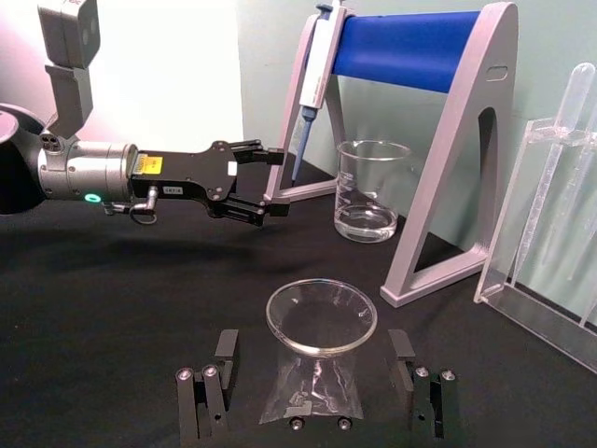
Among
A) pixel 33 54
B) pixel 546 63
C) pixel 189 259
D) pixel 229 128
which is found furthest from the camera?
pixel 229 128

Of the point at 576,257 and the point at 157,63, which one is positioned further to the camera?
the point at 157,63

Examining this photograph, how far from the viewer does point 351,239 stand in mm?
493

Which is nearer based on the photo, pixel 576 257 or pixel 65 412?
pixel 65 412

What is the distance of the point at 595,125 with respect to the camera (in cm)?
27.6

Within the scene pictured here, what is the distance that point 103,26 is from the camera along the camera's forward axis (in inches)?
33.01

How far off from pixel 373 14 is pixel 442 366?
1.566 feet

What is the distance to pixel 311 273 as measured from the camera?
1.385ft

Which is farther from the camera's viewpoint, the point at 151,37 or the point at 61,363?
the point at 151,37

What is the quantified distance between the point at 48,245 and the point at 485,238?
542 mm

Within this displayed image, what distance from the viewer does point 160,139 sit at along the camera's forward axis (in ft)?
3.31

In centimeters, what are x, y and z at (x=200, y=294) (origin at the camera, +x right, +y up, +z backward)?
(-10.1, -7.4, -38.5)

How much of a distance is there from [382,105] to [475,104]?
0.27 m

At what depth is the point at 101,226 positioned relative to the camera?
20.42 inches

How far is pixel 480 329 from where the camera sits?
1.135ft

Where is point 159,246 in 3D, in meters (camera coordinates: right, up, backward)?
(-0.176, -0.029, -0.471)

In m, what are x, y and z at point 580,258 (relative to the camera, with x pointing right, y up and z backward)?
(0.277, -0.033, -0.355)

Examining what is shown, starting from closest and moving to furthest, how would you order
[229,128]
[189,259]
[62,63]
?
1. [62,63]
2. [189,259]
3. [229,128]

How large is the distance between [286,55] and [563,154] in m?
0.58

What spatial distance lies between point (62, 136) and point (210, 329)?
0.690 feet

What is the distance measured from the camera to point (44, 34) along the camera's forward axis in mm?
236

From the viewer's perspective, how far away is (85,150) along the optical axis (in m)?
0.33

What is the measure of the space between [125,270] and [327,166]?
0.44 m
